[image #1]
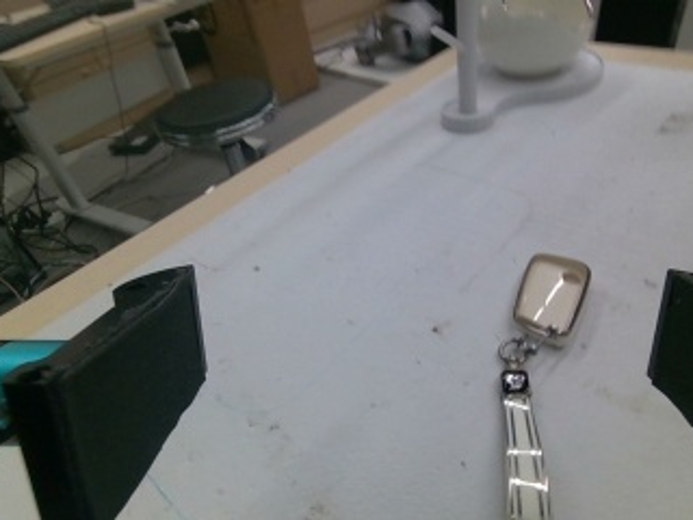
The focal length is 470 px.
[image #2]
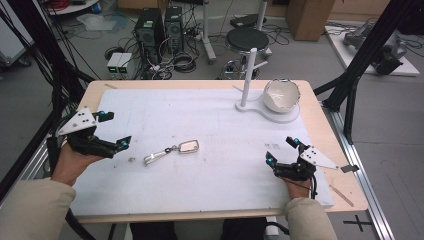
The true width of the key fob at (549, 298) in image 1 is 4 centimeters.
